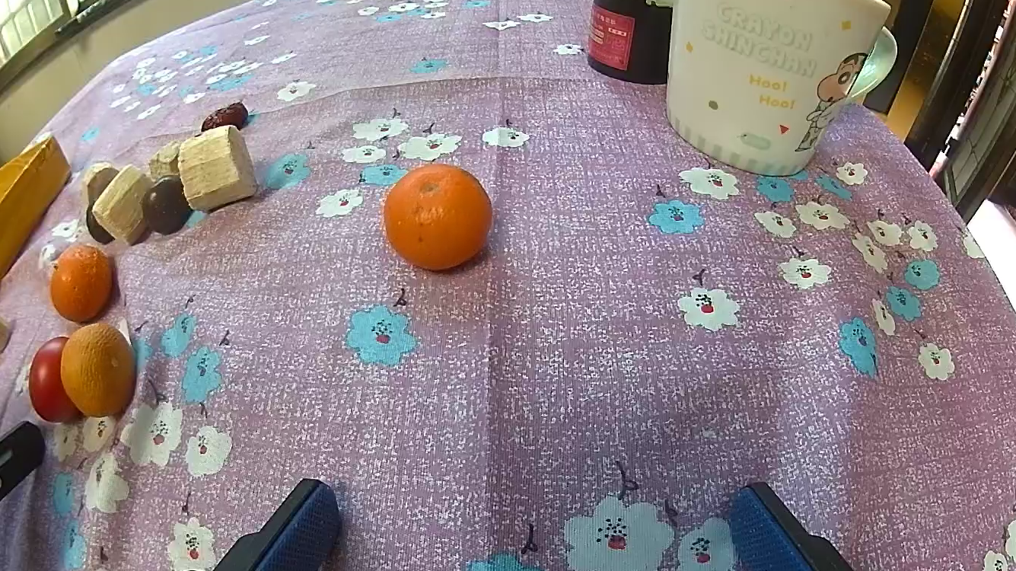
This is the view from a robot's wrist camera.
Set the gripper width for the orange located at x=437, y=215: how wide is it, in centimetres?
3.5 centimetres

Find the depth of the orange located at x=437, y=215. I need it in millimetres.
134 millimetres

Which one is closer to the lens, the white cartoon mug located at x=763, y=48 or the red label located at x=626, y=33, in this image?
the white cartoon mug

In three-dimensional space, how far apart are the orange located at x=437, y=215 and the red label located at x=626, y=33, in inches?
6.9 inches

